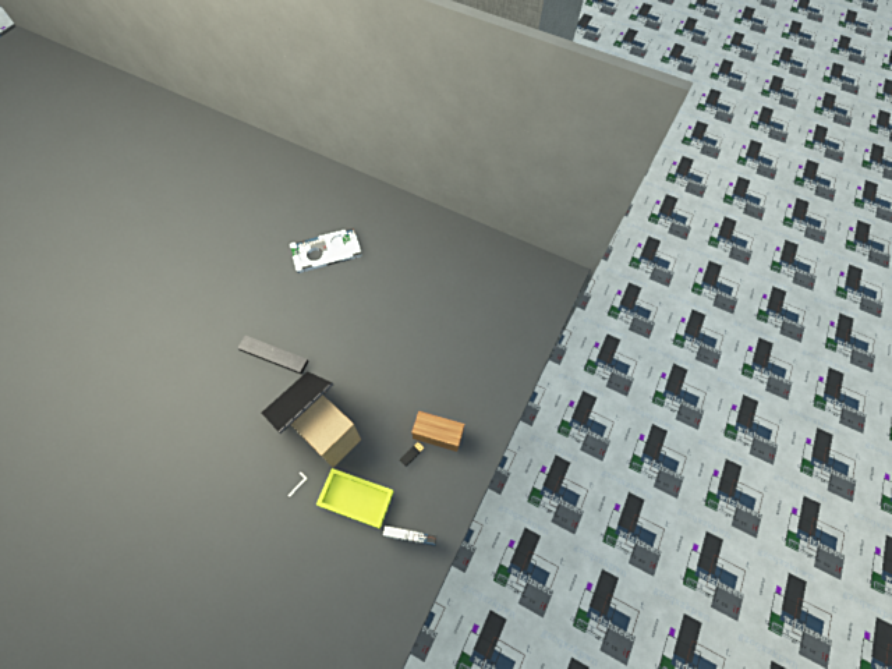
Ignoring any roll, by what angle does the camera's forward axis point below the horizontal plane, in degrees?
64°.
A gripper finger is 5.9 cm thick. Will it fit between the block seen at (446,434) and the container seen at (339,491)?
Yes.
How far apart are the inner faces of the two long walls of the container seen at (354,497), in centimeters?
5.1 cm.
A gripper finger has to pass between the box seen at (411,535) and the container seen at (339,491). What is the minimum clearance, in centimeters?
1.1 cm.
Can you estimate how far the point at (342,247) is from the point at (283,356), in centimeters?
27.6 cm.
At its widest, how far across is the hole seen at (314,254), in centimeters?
3.7 cm.
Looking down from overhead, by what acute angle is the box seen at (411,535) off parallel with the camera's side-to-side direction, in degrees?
10°.
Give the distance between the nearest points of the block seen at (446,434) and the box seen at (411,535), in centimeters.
15.0 cm.
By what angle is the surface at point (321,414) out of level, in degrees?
0°.
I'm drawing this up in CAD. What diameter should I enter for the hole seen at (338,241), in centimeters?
3.7 cm.
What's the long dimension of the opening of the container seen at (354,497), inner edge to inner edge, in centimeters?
10.2 cm.
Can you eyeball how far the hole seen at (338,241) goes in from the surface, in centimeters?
0.9 cm.
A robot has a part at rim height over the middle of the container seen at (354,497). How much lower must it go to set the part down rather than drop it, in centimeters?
1.5 cm.
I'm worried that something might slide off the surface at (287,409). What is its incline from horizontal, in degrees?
51°.
